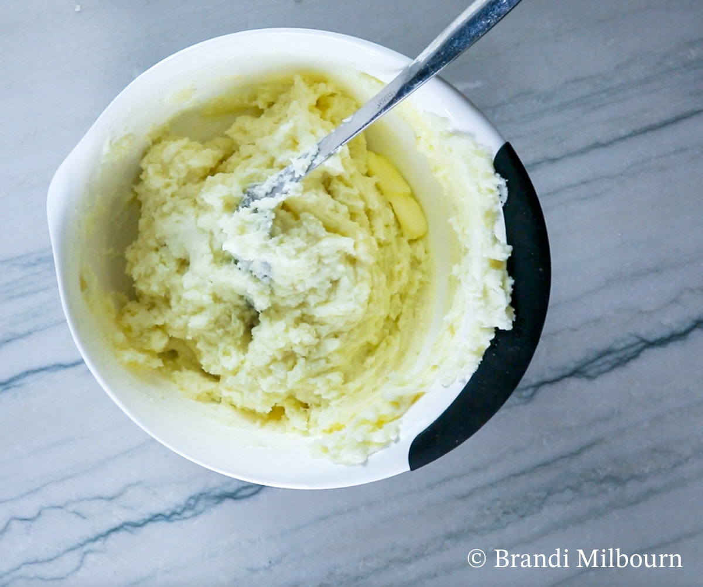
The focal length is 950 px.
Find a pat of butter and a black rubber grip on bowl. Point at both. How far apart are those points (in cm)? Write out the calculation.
Pat of butter: at (398, 196), depth ~ 53.9 cm
Black rubber grip on bowl: at (506, 342), depth ~ 47.6 cm
Gap across the image ~ 9.5 cm
Depth gap = 53.9 - 47.6 = 6.3 cm
Distance = sqrt(gap across the image**2 + depth gap**2) = sqrt(9.5**2 + 6.3**2) = 11.4 cm
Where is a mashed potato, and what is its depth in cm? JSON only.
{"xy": [309, 271], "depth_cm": 49.4}
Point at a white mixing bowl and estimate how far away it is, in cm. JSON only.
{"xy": [101, 232], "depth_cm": 50.6}
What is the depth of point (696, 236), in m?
0.572
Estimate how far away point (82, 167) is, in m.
0.474
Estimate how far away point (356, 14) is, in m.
0.552
